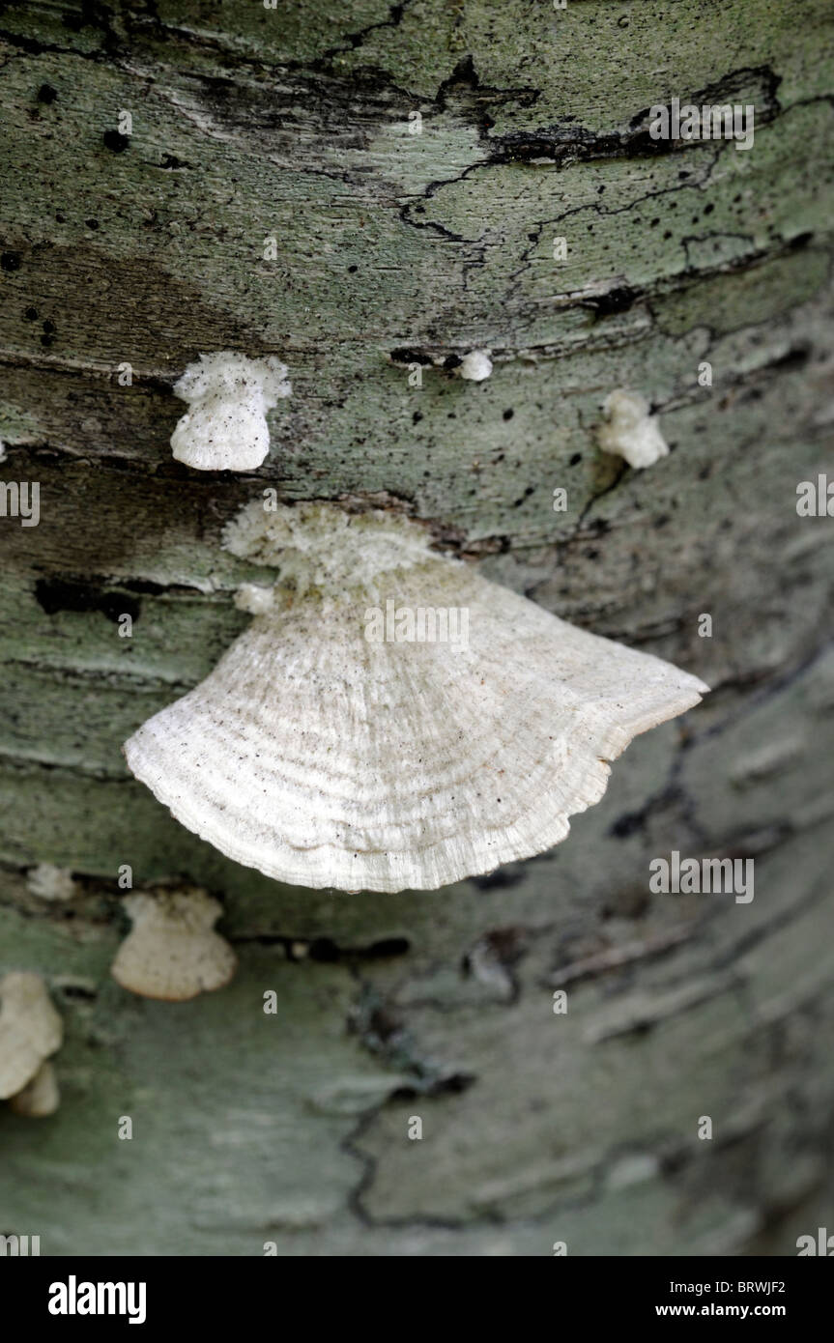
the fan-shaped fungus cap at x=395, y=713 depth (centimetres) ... 15
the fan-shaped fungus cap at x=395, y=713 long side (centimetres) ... 6
